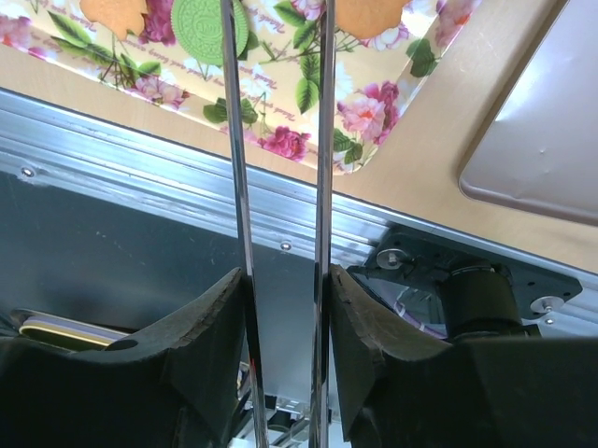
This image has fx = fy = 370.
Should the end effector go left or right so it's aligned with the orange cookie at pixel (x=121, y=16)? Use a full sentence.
To bring the tool in line with the orange cookie at pixel (x=121, y=16), nudge it left.
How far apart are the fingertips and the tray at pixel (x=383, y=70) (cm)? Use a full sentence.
The distance separating the tray at pixel (x=383, y=70) from the fingertips is 14.7cm.
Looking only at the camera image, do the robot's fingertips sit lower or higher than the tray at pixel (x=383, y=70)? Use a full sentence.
In the camera image, the robot's fingertips appear lower than the tray at pixel (x=383, y=70).
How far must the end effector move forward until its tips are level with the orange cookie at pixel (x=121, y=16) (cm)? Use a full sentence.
The along-axis distance from the fingertips to the orange cookie at pixel (x=121, y=16) works out to 14.0cm.
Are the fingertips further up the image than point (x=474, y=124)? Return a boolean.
False.
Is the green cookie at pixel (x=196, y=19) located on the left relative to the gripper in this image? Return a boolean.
True
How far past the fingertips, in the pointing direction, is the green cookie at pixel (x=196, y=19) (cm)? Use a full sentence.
The forward distance from the fingertips along the approach axis to the green cookie at pixel (x=196, y=19) is 14.1cm.
